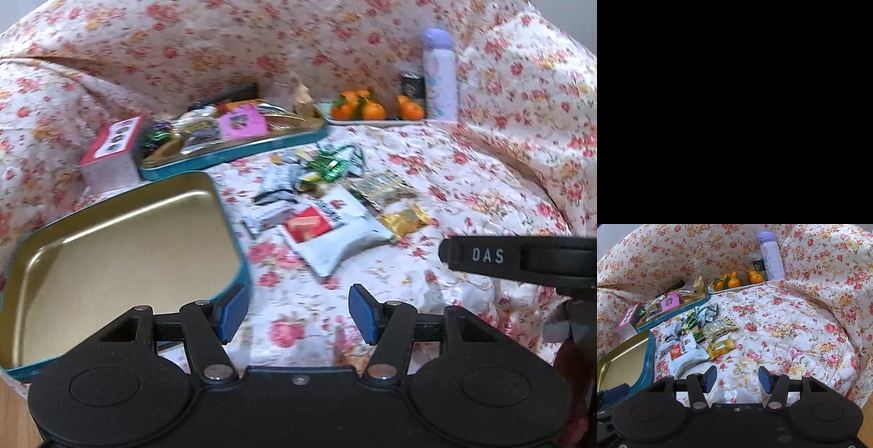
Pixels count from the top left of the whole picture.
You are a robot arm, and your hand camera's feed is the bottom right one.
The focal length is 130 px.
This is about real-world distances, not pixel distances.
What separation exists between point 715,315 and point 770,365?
189 mm

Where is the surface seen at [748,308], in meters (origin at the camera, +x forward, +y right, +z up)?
(0.320, 0.025, 0.072)

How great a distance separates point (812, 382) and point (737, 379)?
12.9cm

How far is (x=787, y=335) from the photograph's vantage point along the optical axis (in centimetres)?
23.3

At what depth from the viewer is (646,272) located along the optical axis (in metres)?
0.371

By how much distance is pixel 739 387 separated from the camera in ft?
0.585

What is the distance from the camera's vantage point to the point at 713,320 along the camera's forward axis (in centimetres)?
30.8

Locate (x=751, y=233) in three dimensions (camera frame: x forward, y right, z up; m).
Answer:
(0.350, 0.049, 0.376)

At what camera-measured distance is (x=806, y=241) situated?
0.253 m

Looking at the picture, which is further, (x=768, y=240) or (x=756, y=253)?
(x=756, y=253)

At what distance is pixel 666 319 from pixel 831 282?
1.588 ft

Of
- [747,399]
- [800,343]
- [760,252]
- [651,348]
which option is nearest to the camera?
[747,399]

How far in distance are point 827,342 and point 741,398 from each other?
0.592ft

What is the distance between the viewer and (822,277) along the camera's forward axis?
0.248 metres

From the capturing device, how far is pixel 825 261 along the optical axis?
212mm

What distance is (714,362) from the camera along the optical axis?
0.744 feet

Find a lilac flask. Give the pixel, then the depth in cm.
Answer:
[771,254], 35.1 cm

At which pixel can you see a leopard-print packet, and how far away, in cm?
(720, 327), 26.1 cm

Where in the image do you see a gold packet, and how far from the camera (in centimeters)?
[720, 348], 22.6 centimeters

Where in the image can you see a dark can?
(758, 265)

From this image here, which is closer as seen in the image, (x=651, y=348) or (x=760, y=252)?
(x=651, y=348)

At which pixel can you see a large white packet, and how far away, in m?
(688, 354), 0.222 m
